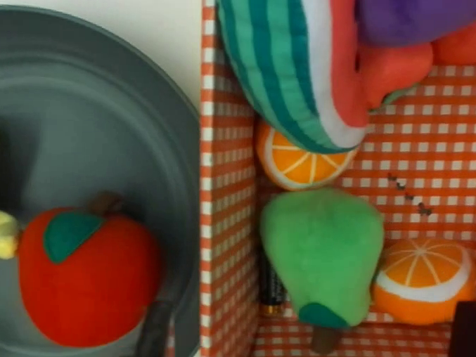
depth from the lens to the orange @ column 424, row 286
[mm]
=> 276 millimetres
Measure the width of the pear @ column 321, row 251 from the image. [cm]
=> 6.2 centimetres
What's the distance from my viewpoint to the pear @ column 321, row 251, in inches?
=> 10.5 inches
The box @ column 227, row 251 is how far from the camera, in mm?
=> 256 millimetres
